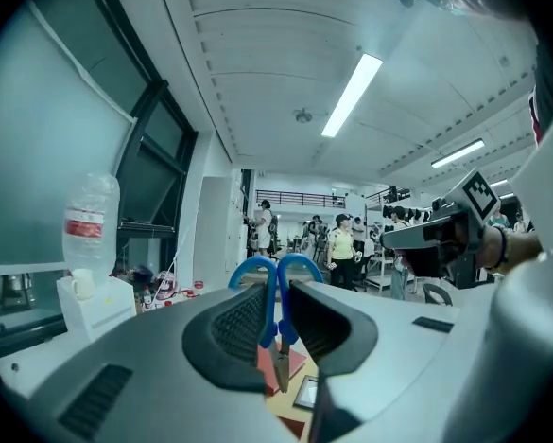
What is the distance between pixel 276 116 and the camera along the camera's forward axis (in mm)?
1815

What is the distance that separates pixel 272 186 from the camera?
4.491m

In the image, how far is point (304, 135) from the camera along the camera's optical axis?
2219 millimetres

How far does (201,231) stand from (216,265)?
1.481ft

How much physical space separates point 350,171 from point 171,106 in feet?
11.607

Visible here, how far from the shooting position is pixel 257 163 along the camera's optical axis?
2974mm

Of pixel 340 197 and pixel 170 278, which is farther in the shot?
pixel 340 197

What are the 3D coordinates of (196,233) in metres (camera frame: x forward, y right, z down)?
(1.632, -0.993, 0.154)

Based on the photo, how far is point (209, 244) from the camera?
5.360 ft

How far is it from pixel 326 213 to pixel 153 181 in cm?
447.8

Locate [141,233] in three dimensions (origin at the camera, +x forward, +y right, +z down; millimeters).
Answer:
(1038, -1262, 127)

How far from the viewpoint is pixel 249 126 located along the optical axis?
204.7 cm

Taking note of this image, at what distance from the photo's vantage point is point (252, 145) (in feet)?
8.472

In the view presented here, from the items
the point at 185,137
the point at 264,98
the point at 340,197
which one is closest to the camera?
the point at 264,98

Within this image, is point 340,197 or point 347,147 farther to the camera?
point 340,197

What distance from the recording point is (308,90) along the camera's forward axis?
1.318m

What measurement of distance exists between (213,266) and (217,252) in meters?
0.186

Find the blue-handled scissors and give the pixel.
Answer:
[271,305]
